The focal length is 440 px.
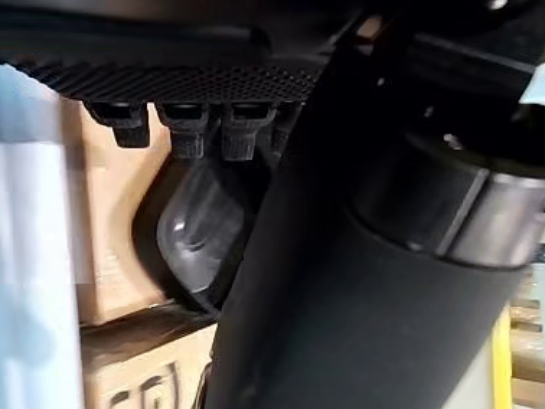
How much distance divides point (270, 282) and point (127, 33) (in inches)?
1.59

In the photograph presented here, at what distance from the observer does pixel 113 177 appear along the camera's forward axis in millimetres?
307

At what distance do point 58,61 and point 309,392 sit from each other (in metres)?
0.064

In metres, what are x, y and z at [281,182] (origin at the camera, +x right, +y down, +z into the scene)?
(0.001, -0.003, 0.063)

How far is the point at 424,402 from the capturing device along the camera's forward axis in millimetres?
67

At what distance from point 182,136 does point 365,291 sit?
0.118 m

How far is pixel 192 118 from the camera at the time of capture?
0.149 m

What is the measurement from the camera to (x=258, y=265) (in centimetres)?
6.6

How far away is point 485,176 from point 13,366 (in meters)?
0.209

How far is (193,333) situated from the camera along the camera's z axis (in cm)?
33.7

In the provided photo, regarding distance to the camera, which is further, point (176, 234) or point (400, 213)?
point (176, 234)

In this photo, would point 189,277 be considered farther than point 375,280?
Yes

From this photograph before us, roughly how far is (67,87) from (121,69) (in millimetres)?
18

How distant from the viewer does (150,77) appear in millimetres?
84

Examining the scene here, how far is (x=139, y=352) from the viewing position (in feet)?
0.977

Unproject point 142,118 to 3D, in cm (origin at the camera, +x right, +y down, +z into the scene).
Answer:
(-4.9, -3.2, 15.9)

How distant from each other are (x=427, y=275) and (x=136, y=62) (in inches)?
2.04

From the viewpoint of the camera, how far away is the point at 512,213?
0.055 m

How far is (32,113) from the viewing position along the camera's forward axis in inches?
6.98

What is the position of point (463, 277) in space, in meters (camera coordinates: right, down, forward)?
(0.023, 0.009, 0.058)

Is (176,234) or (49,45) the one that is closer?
(49,45)
